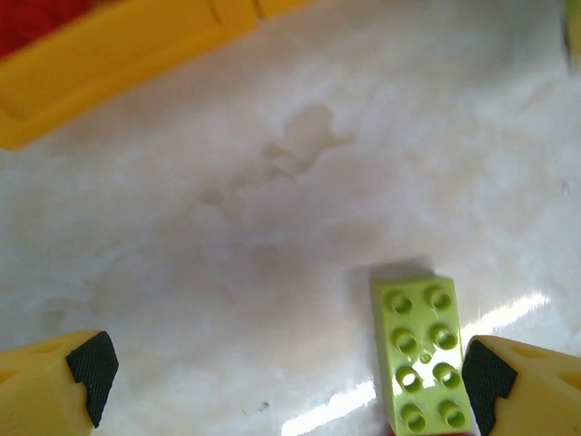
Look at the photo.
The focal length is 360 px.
Question: The lime green lego at (427, 401) is where the red lego at (27, 20) has to end up. Which way does it move, left or right?
Answer: Right

Question: For moving the lime green lego at (427, 401) to the red lego at (27, 20), state the direction in the image: up or down.
Answer: Up

